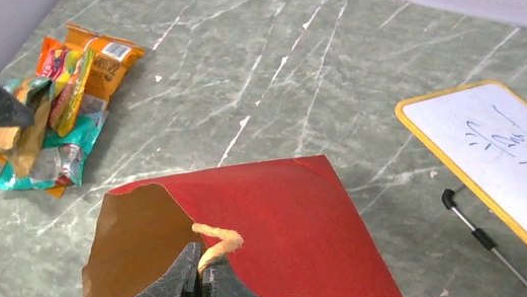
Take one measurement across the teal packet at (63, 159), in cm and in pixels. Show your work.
Actual size ≈ 8.6 cm
Edge pixels: (45, 138), (82, 181)
Size in pixels = √((82 − 45)² + (181 − 138)²) = 57 px
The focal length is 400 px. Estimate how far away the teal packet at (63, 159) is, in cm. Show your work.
Distance = focal length × actual size / size in pixels = 400 × 8.6 / 57 = 60.4 cm
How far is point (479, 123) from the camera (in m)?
0.416
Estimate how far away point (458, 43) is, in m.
0.552
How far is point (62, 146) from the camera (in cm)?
59.0
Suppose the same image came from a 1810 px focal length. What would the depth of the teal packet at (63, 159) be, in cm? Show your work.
Distance = focal length × actual size / size in pixels = 1810 × 8.6 / 57 = 273.1 cm
